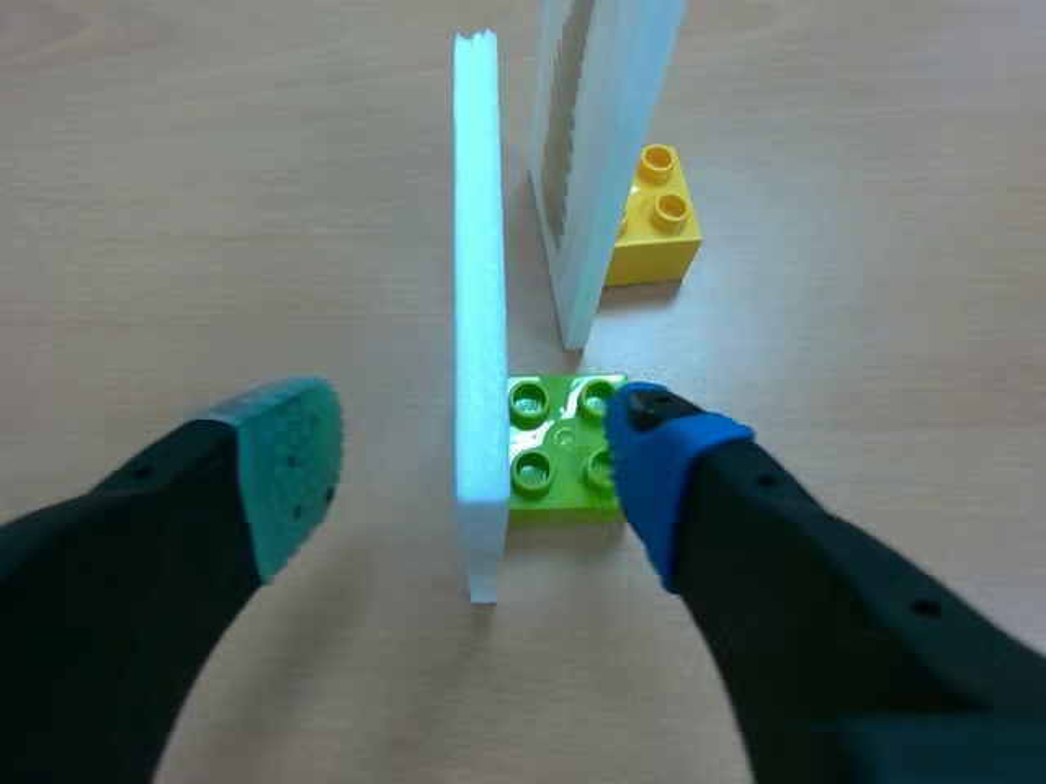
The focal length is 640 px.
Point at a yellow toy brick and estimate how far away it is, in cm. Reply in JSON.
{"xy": [659, 236], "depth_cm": 17.2}
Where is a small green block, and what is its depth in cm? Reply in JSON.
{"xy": [558, 445], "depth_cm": 15.3}
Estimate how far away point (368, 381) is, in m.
0.176
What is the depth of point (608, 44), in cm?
10.7
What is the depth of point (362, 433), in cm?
17.1
